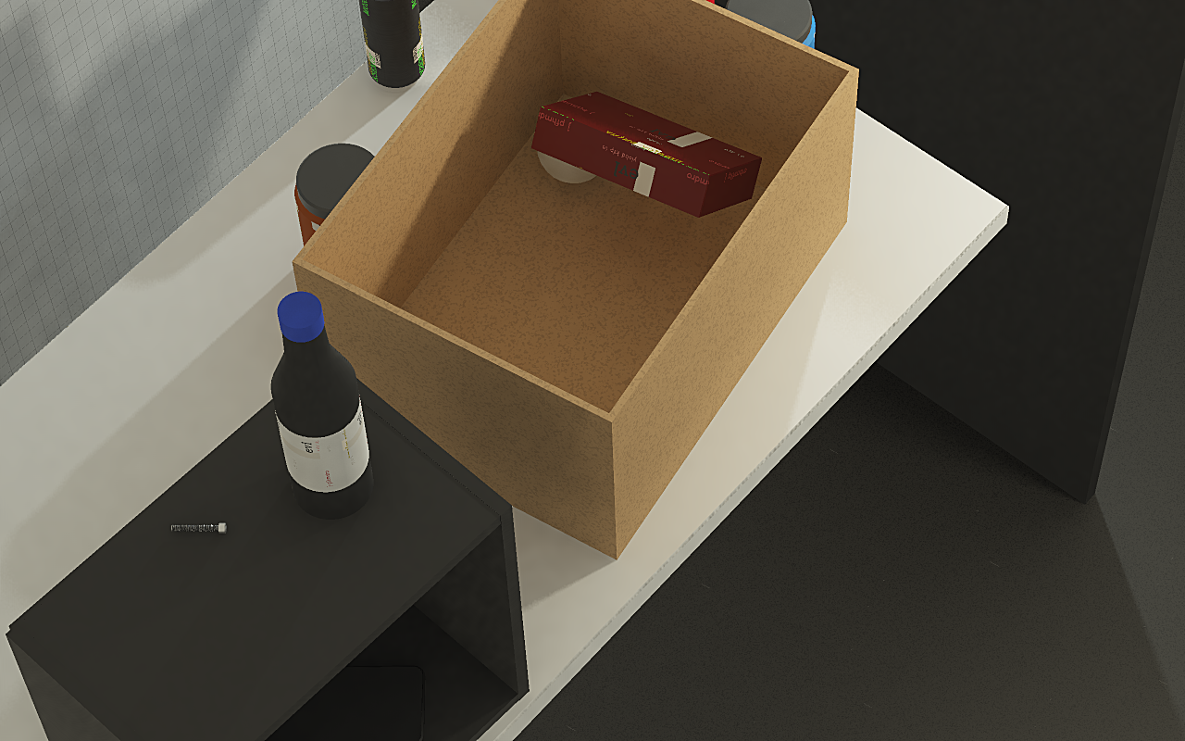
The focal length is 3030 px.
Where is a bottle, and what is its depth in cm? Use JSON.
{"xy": [319, 415], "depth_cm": 209.3}
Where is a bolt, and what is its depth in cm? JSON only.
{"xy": [201, 528], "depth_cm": 220.4}
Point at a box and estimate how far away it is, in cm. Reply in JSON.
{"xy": [646, 153], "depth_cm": 255.4}
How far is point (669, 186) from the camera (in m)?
2.55
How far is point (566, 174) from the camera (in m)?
2.70
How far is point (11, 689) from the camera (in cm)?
248.1
